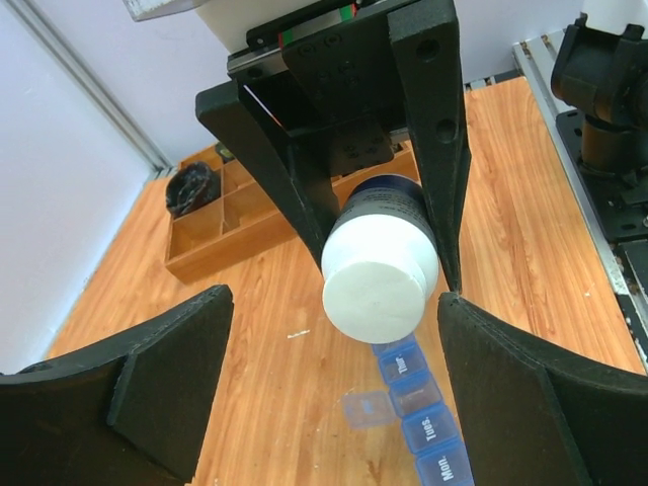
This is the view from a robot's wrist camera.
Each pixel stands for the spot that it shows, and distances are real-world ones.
Question: Measure the straight-line distance from the point at (x=357, y=395) to the point at (x=632, y=336). Use a full sentence.
Answer: The point at (x=357, y=395) and the point at (x=632, y=336) are 220 mm apart.

Question: Can you tell how far the point at (x=87, y=246) is from the camera? Use a full sentence.
Answer: The distance from the camera to the point at (x=87, y=246) is 692 mm.

Question: the point at (x=363, y=60) or the point at (x=294, y=200) nearer to camera
Use a full sentence.
Answer: In the comparison between the point at (x=363, y=60) and the point at (x=294, y=200), the closer to the camera is the point at (x=363, y=60).

Question: Tell me the distance between the point at (x=227, y=21) and the point at (x=294, y=200). Use a full sentence.
Answer: Between the point at (x=227, y=21) and the point at (x=294, y=200), the distance is 74 mm.

Question: Order the point at (x=227, y=21) and the point at (x=357, y=395) by distance to the camera: which is closest? Use a full sentence.
Answer: In the comparison between the point at (x=227, y=21) and the point at (x=357, y=395), the closer to the camera is the point at (x=227, y=21).

Question: Which is the far one, the point at (x=632, y=336) or the point at (x=292, y=267)? Use a full sentence.
Answer: Given the point at (x=632, y=336) and the point at (x=292, y=267), the farther one from the lens is the point at (x=292, y=267).

